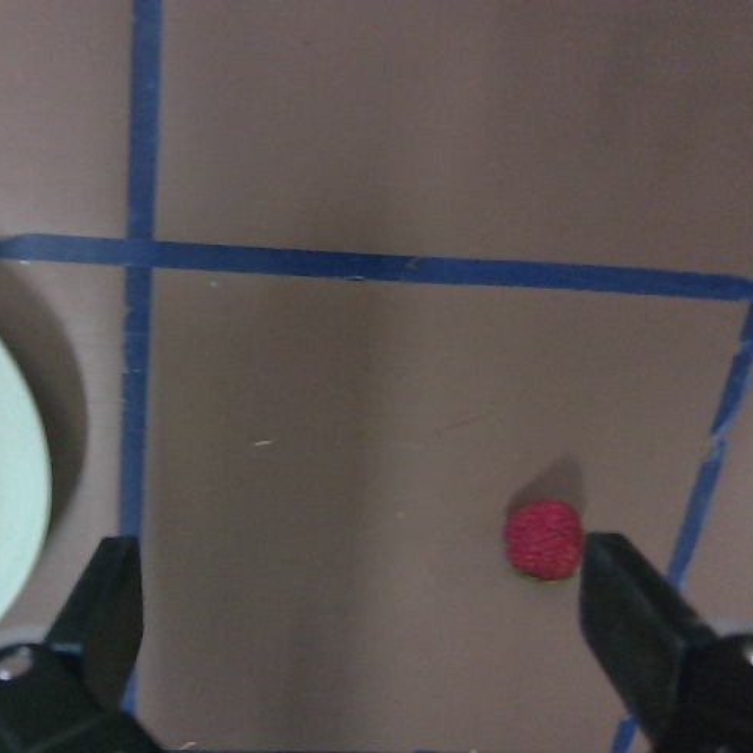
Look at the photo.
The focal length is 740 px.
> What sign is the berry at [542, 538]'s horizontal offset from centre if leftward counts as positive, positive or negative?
Negative
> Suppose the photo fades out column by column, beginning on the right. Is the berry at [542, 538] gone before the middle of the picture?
Yes
